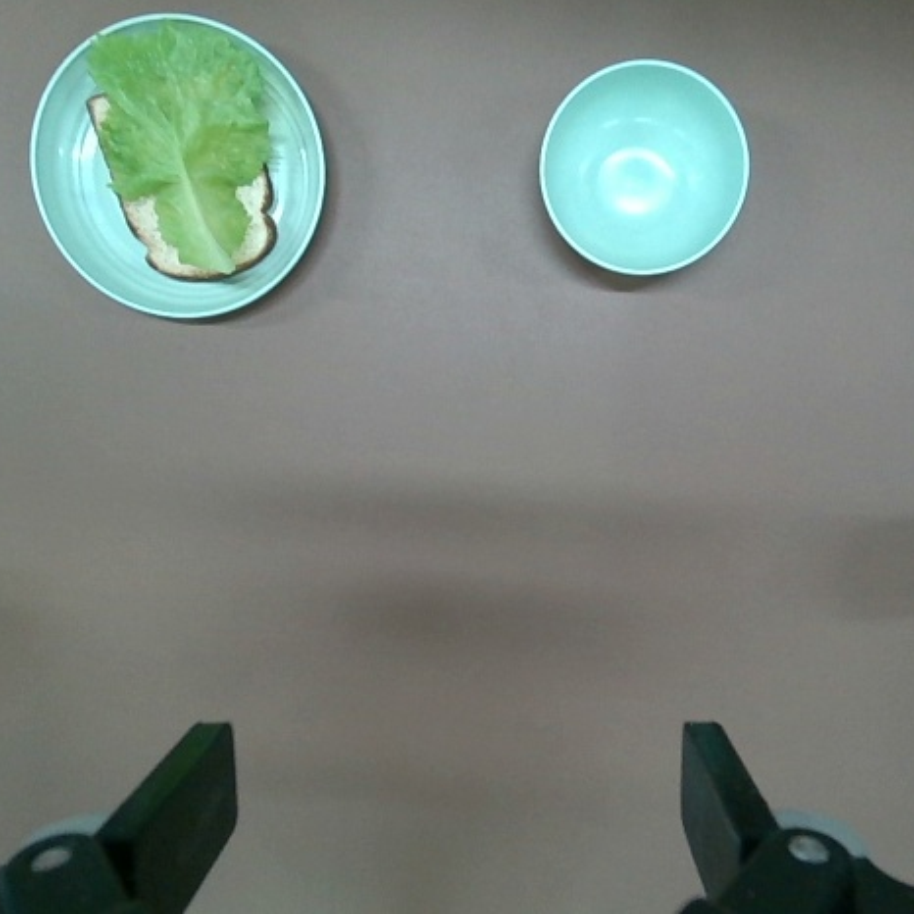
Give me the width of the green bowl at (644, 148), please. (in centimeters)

The breadth of the green bowl at (644, 148) is about 13.6 cm.

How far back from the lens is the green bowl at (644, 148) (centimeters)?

The picture puts the green bowl at (644, 148) at a depth of 52.7 cm.

